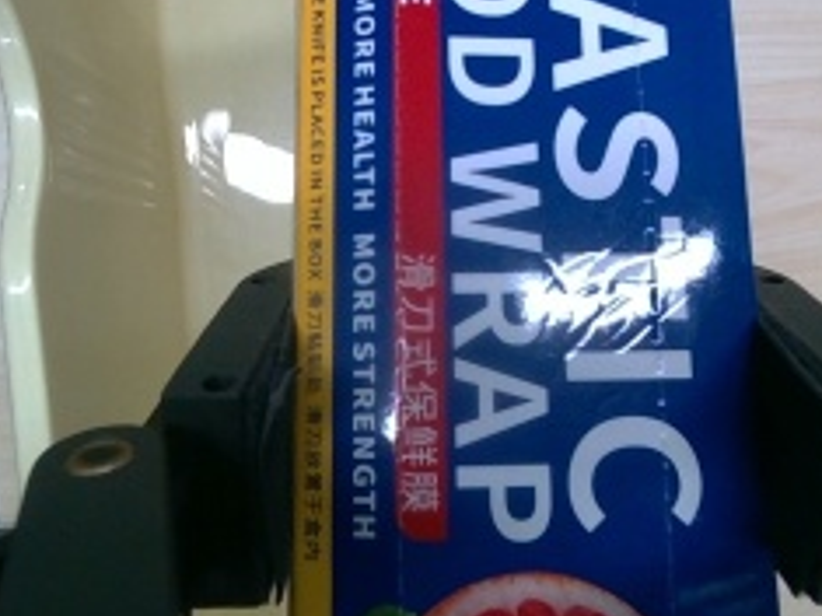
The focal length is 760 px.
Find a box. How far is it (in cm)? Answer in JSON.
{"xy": [526, 551], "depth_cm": 8.1}
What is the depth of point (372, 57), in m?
0.091
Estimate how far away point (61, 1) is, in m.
0.250
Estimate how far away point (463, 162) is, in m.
0.089
